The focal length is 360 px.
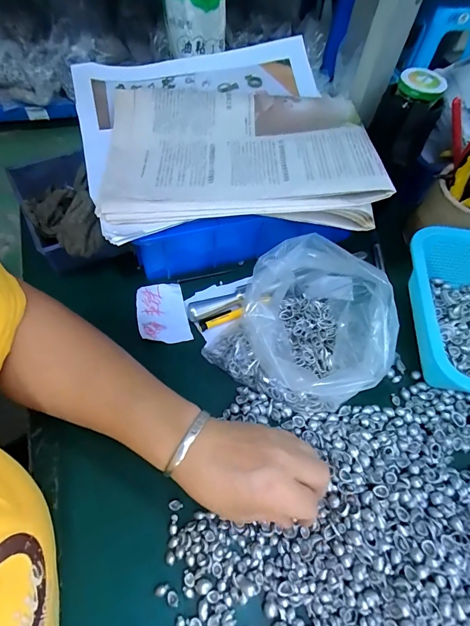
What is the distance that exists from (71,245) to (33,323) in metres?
0.119

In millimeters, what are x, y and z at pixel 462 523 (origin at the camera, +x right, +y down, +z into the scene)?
(191, 177, 304)

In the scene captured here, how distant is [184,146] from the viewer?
0.389 metres

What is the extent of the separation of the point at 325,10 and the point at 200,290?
1647 mm

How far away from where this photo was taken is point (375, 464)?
0.324 metres

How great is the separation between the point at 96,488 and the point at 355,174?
14.52 inches

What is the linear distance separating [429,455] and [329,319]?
15.7cm

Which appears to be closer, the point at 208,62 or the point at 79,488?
the point at 79,488

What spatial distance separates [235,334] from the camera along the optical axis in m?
0.380

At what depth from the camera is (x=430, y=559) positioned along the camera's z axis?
0.943 ft

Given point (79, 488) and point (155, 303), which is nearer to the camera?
point (79, 488)

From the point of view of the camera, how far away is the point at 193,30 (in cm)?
121.1

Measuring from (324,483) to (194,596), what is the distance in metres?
0.129

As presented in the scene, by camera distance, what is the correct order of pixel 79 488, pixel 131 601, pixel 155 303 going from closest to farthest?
pixel 131 601 < pixel 79 488 < pixel 155 303

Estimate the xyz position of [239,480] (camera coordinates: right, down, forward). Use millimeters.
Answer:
(3, 117, 254)

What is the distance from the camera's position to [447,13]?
57.04 inches

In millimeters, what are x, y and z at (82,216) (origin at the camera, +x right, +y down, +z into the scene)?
(-155, -98, 367)

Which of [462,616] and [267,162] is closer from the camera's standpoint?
[462,616]

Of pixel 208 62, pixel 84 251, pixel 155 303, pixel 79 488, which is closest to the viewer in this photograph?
pixel 79 488

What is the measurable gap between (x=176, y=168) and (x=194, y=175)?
2.4cm

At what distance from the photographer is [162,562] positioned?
0.936ft

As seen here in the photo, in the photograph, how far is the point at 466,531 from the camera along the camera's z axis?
301 mm

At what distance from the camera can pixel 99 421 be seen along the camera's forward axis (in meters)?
0.279
